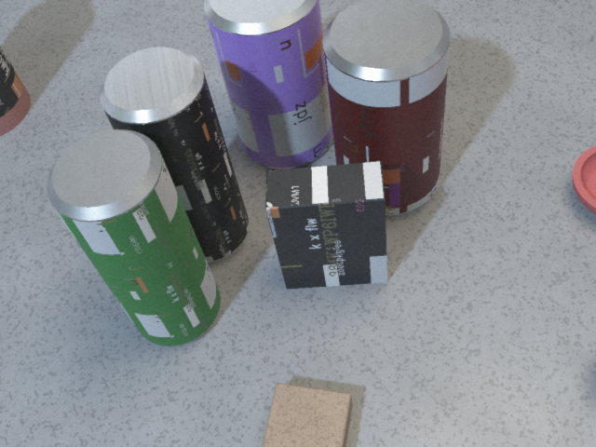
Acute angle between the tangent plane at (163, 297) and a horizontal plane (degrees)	90
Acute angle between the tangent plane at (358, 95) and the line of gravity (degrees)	0
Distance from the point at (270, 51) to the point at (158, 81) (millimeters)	75
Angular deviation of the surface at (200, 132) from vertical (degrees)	0
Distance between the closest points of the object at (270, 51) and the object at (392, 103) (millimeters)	15
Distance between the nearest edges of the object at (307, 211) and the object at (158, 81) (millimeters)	29
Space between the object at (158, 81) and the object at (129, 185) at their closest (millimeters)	5
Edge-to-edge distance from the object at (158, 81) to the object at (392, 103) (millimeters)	63
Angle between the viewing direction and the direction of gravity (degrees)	36
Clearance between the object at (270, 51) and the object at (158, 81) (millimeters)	33
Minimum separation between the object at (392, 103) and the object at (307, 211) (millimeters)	21
